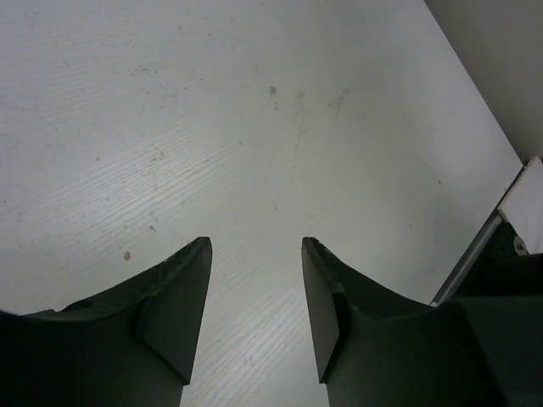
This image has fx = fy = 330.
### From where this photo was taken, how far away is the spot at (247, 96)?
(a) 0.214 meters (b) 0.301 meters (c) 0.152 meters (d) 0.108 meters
b

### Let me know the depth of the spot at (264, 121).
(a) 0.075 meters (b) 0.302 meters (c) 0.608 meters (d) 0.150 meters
b

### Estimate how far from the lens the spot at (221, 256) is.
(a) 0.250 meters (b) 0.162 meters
a

